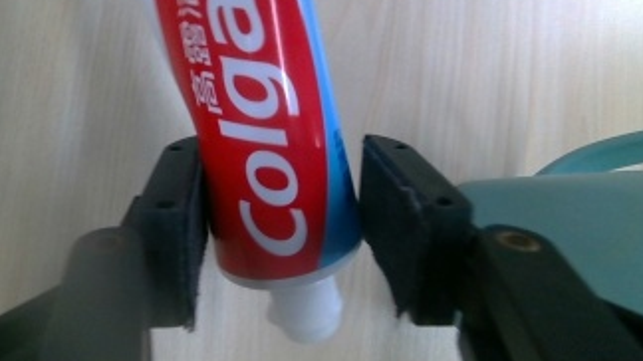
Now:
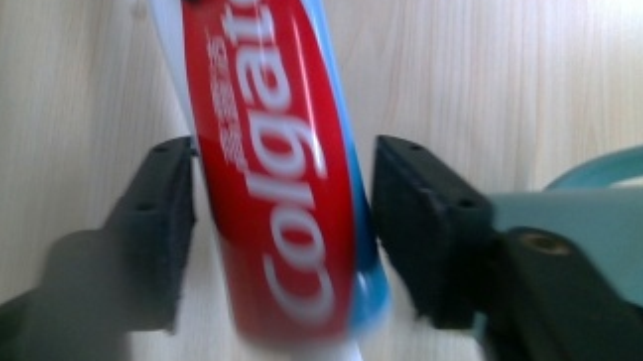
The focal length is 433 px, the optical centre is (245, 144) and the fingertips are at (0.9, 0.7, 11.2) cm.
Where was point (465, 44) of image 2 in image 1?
[459, 25]
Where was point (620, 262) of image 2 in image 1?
[611, 245]
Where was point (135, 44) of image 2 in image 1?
[112, 7]
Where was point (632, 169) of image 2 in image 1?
[626, 156]
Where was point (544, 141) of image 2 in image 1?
[536, 128]
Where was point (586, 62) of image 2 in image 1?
[581, 51]
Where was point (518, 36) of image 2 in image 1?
[514, 21]
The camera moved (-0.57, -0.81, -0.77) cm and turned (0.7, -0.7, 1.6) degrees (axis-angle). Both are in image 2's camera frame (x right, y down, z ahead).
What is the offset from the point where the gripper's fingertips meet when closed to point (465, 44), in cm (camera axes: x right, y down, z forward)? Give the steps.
Match in image 1: (459, 25)
Lens distortion: small
Without the rotation = (459, 25) rotated by (-0.7, 0.7, -1.6) degrees = (462, 24)
Parallax in y = 24 − 44 = -20 px
Pixels from centre = 24 − 144 = -120 px
Depth = (focal length × move down − pixels from centre × move ahead) ÷ parallax = (433 × (-0.81) − (-120) × (-0.77)) ÷ (-20) = (-350.73 − 92.4) ÷ (-20) = -443.13 ÷ (-20) = 22.2 cm
Right of the camera = (x − centre x) × depth ÷ focal length = (465 − 245) × 22.2 ÷ 433 = 11.3 cm
Down from the camera = (y − centre y) × depth ÷ focal length = (44 − 144) × 22.2 ÷ 433 = -5.1 cm
Offset = (right, down, depth) − fingertips = (11.3, -5.1, 22.2) − (0.9, 0.7, 11.2) = (10.4, -5.8, 11.0) cm
Between the fingers? no
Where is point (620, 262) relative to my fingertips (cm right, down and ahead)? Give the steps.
Match in image 1: (611, 245)
Lens distortion: small
Without the rotation = (611, 245) rotated by (-0.7, 0.7, -1.6) degrees = (624, 241)
Parallax in y = 241 − 262 = -21 px
Pixels from centre = 241 − 144 = 97 px
Depth = (focal length × move down − pixels from centre × move ahead) ÷ parallax = (433 × (-0.81) − 97 × (-0.77)) ÷ (-21) = (-350.73 − (-74.69)) ÷ (-21) = -276.04 ÷ (-21) = 13.1 cm
Right of the camera ≈ 11.5 cm
Down from the camera ≈ 3.6 cm
Offset = (right, down, depth) − fingertips = (11.5, 3.6, 13.1) − (0.9, 0.7, 11.2) = (10.6, 2.9, 1.9) cm
Between the fingers? no
